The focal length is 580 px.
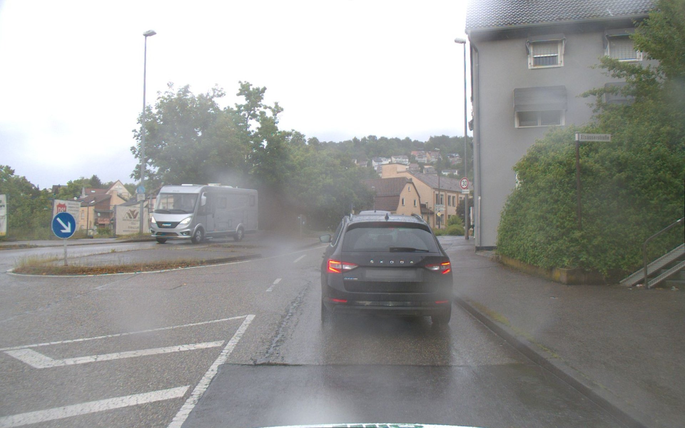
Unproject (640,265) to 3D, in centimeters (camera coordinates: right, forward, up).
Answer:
(574, 1132, -103)

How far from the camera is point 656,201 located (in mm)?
11818

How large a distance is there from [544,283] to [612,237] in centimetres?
167

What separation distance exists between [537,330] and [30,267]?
11242mm

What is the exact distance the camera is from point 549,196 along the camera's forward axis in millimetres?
12141

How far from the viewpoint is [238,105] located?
41.1 m

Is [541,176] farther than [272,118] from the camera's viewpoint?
No

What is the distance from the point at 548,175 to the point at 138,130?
83.4 ft

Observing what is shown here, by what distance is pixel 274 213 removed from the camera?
43.4 meters

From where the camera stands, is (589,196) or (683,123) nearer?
(589,196)

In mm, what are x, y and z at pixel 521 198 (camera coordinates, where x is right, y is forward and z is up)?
(4323, 14353, 285)

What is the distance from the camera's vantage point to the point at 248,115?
1664 inches

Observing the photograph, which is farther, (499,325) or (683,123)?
(683,123)

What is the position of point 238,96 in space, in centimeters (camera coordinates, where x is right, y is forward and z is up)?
(-816, 4292, 811)

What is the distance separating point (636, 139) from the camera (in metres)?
12.2

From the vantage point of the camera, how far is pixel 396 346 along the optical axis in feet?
21.8

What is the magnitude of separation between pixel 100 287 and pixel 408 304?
7.00 m

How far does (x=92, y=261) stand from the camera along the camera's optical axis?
13.2 meters

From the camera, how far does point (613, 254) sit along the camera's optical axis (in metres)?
11.3

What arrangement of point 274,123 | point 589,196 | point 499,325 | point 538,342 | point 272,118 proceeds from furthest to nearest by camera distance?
point 274,123, point 272,118, point 589,196, point 499,325, point 538,342

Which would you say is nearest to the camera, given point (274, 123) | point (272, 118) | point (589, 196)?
point (589, 196)

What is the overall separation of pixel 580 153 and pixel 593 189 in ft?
2.50

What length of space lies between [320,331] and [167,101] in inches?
1080
